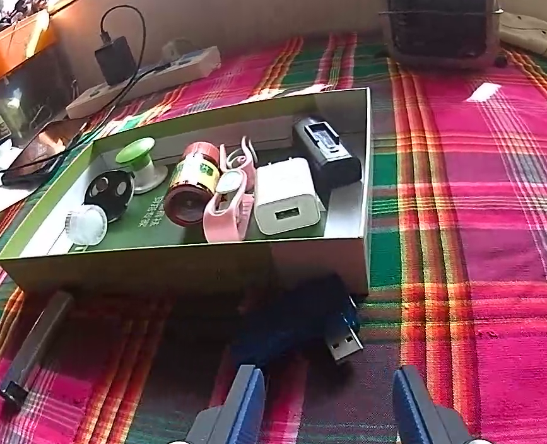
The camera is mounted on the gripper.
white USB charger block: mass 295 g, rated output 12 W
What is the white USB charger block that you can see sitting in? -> The white charger block is in the open box.
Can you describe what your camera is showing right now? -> Gripper fingers point toward a colourful plaid cloth holding an open box of small items, with a few other objects around it.
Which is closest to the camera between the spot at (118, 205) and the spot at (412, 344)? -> spot at (412, 344)
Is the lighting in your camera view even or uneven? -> Uneven, with bright patches and shadows
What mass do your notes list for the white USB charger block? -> The white USB charger block has a listed mass of 295 g.
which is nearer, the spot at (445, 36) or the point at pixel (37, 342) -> point at pixel (37, 342)
